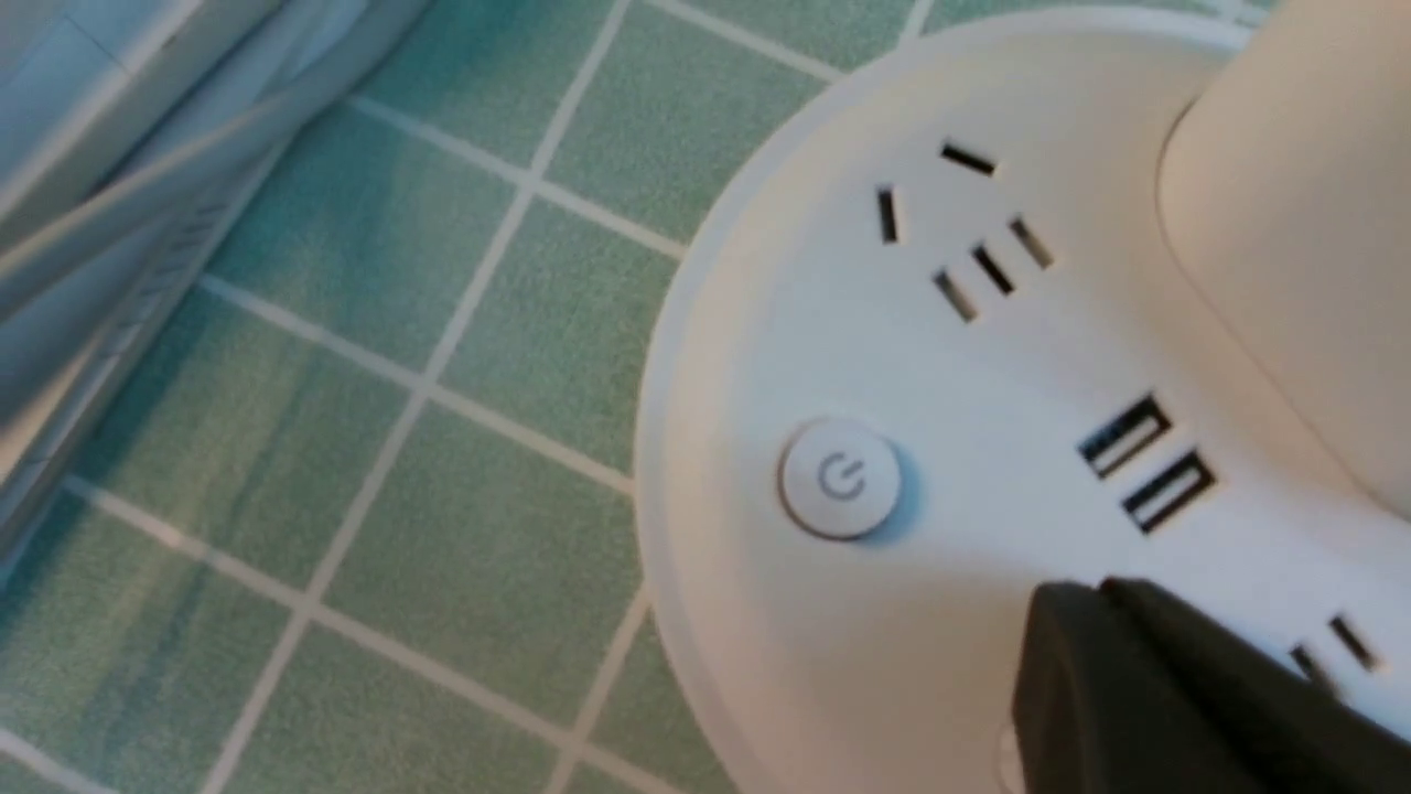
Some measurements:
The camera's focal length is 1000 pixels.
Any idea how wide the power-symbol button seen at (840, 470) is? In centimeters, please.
about 1.5 cm
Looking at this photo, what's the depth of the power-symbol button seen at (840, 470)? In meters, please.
about 0.124 m
